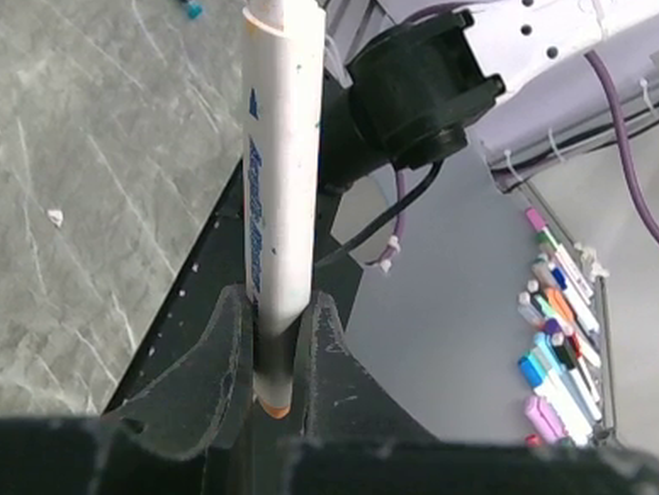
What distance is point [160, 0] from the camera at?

approximately 455 millimetres

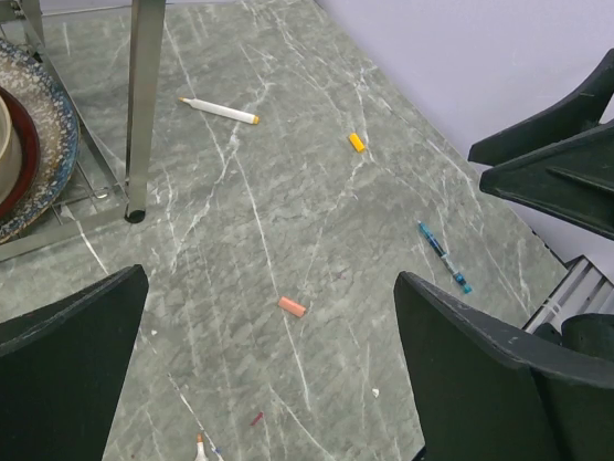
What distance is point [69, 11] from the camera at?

approximately 594 millimetres

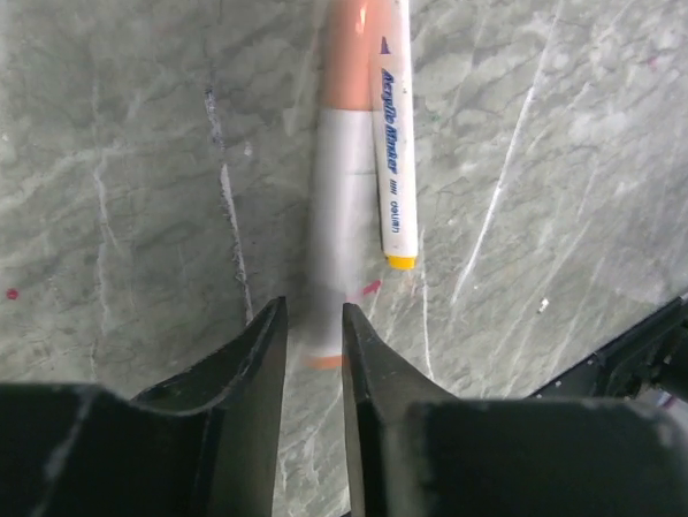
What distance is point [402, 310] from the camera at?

approximately 196 millimetres

